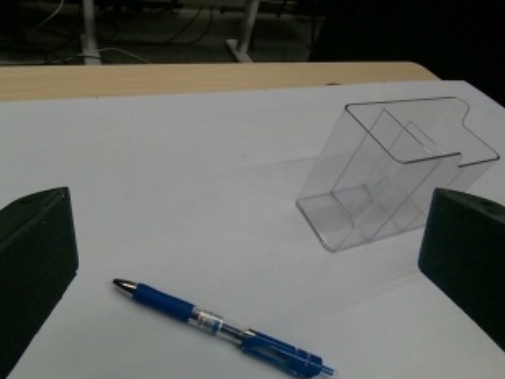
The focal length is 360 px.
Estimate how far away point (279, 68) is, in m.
0.53
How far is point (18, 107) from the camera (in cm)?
33.3
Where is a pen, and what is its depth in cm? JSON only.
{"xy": [300, 365], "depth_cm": 21.8}
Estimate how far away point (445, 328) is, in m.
0.26
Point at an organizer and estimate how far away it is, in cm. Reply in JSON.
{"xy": [407, 163], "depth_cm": 21.8}
